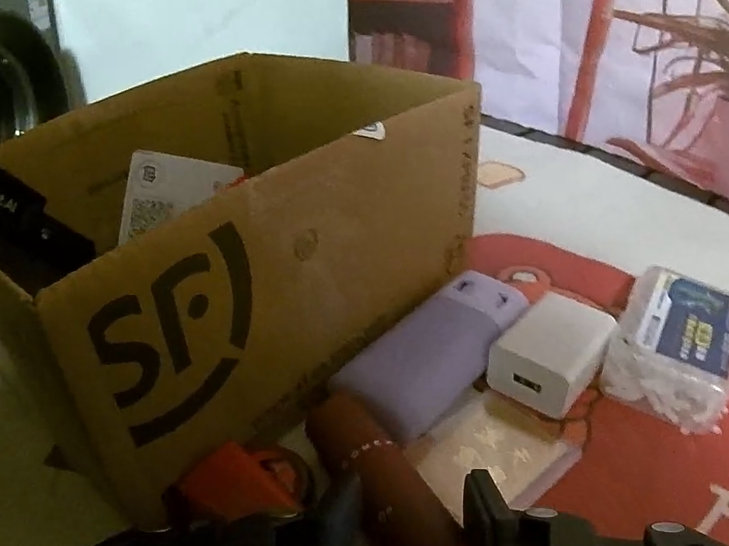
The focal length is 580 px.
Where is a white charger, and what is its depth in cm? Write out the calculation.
Position in the image: (549, 355)
Endpoints: (508, 330), (595, 374)
Span in the image = √((595 - 508)² + (374 - 330)²) = 97 px
True span ≈ 3.9 cm
Depth = focal length × true span / span in the image = 580 × 3.9 / 97 = 23.3 cm
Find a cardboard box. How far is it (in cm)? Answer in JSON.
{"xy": [199, 334], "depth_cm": 15.1}
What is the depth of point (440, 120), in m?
0.217
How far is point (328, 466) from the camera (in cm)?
18.5
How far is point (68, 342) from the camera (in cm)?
11.4
